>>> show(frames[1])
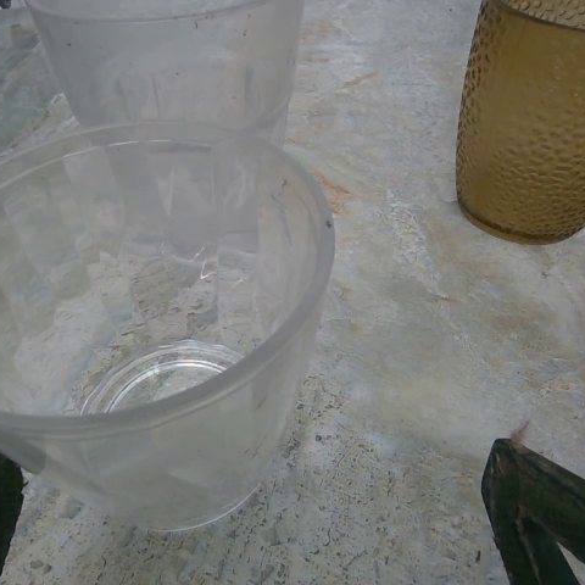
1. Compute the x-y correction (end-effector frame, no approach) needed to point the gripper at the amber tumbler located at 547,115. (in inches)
3.5 inches to the right, then 2.3 inches up.
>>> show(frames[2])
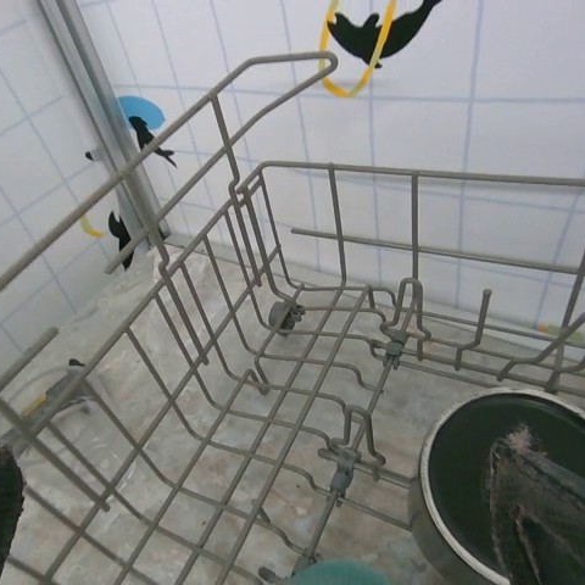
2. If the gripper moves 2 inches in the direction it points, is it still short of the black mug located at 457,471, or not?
Yep.
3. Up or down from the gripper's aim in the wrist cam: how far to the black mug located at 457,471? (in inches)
3.1 inches down.
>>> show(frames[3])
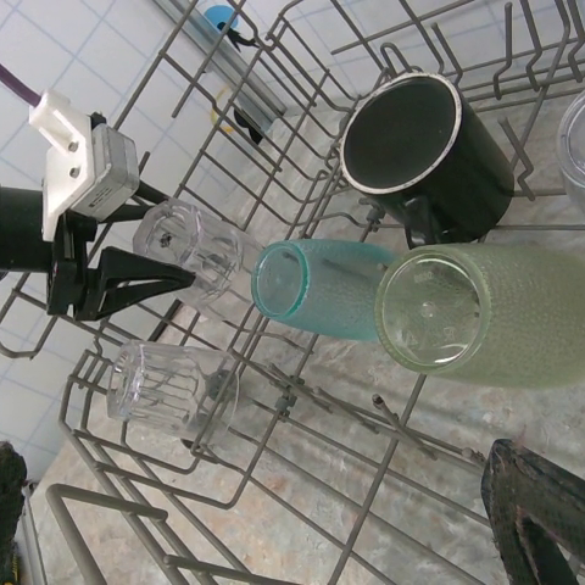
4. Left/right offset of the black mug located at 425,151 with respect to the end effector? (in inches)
3.9 inches to the right.
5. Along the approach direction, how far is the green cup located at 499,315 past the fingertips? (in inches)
Around 3.7 inches.
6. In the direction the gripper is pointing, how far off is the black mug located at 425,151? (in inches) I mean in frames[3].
Around 8.2 inches.
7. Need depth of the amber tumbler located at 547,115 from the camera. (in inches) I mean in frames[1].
Around 5.5 inches.
